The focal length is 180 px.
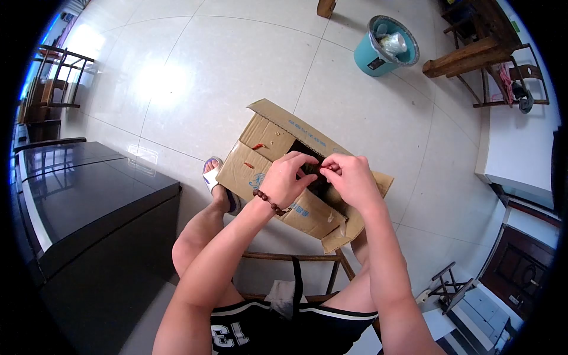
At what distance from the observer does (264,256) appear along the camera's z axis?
27.17 inches

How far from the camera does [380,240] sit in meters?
0.28

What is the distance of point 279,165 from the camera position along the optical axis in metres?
0.34

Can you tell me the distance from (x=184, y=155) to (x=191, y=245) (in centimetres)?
61.4

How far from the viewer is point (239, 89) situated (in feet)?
2.48

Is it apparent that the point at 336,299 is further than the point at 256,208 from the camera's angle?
Yes

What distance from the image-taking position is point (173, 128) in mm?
765

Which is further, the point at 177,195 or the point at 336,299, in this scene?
the point at 177,195

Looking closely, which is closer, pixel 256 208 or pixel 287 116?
pixel 256 208

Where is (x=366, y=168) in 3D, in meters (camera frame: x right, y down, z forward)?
(0.140, -0.008, 0.306)

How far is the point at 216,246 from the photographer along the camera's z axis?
272mm

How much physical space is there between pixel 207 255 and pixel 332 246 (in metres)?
0.30

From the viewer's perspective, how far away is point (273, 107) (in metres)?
0.45

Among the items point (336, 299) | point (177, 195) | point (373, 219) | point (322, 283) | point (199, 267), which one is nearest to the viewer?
point (199, 267)

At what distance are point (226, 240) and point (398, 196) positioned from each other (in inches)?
36.02

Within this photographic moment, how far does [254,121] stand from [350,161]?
0.974ft

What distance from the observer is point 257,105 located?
1.287ft

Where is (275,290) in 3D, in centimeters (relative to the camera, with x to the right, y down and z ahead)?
(-4.0, 34.9, 45.8)

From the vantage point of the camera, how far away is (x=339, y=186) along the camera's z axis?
32.7 cm

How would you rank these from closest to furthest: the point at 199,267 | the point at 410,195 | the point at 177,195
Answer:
1. the point at 199,267
2. the point at 177,195
3. the point at 410,195

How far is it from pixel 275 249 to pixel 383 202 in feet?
2.51

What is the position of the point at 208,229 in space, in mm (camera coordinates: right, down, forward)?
(-205, 144, 419)

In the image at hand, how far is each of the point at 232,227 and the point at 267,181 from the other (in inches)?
4.15
